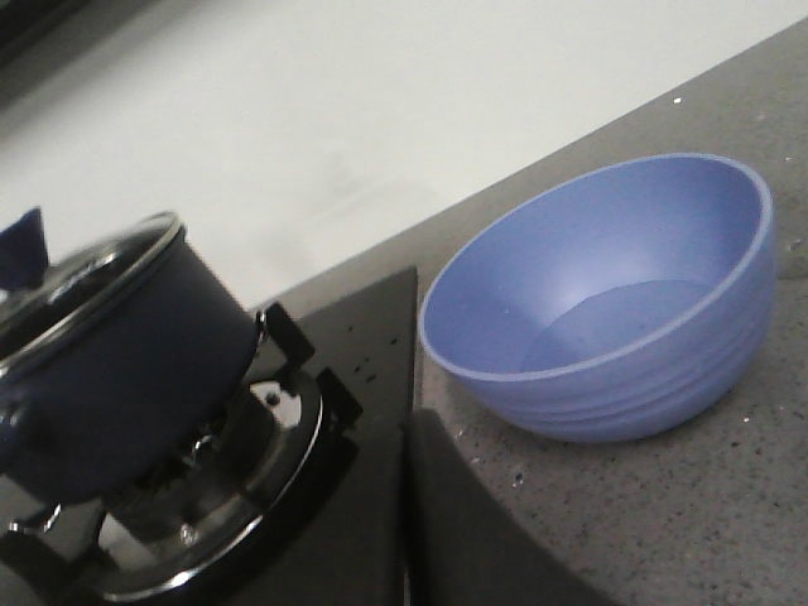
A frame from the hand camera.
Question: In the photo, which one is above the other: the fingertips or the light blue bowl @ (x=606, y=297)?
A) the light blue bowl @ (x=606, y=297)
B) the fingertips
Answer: A

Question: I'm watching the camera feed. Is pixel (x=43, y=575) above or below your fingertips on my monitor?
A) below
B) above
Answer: A

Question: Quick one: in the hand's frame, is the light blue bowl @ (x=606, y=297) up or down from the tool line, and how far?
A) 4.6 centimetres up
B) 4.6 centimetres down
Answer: B

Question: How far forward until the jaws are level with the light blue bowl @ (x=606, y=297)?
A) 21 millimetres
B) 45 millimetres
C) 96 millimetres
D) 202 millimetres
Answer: D

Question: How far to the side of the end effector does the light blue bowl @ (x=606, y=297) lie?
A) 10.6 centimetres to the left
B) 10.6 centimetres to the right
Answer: B

